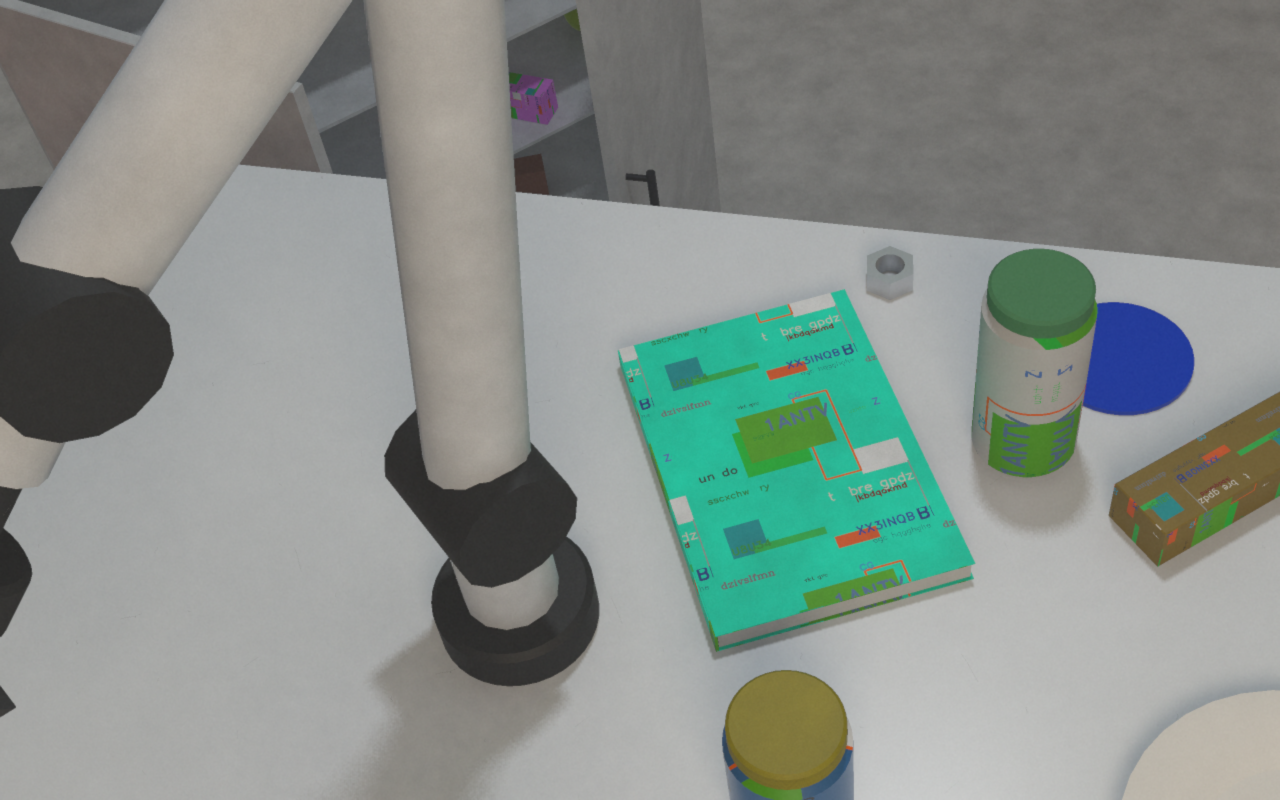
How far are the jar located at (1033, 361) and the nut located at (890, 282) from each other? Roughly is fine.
20 centimeters
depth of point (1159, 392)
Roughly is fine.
106 centimeters
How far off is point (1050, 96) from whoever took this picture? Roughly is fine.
258 centimeters
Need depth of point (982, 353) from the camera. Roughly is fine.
98 centimeters
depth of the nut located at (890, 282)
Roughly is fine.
113 centimeters
